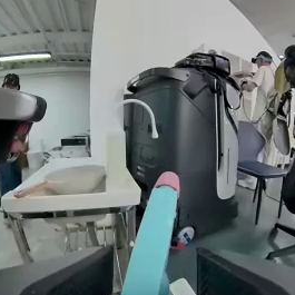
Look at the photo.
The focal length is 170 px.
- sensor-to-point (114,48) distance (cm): 117.5
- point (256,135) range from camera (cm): 147.9
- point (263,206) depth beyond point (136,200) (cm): 83.4
